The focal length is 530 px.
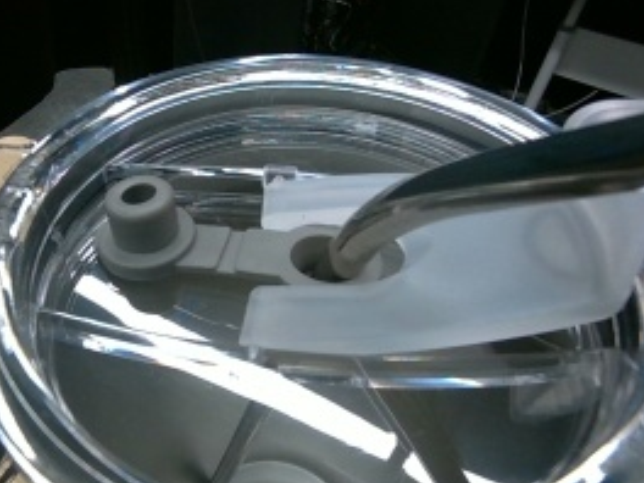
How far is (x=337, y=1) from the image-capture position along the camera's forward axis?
1751mm

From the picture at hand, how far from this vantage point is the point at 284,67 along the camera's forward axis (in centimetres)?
12.5

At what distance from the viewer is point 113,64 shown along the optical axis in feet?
5.205

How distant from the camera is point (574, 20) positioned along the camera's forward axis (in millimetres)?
1613

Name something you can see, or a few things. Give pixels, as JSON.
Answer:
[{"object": "metal straw", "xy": [559, 159]}]

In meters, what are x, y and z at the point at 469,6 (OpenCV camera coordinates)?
(0.410, -0.666, 1.567)

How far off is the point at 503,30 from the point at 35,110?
4.641 ft

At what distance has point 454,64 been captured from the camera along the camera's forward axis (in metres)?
1.703

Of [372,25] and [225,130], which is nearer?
[225,130]

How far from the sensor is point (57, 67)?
155.4cm

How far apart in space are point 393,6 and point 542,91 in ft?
1.736

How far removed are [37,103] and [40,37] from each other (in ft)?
0.616

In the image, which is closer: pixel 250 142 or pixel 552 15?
pixel 250 142

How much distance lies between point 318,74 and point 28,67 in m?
1.546

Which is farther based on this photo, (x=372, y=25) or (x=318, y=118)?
(x=372, y=25)

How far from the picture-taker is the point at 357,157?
0.434 feet

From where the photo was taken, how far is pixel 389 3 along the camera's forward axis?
5.605 feet

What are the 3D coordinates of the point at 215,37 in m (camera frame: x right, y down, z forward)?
(-0.314, -0.602, 1.537)
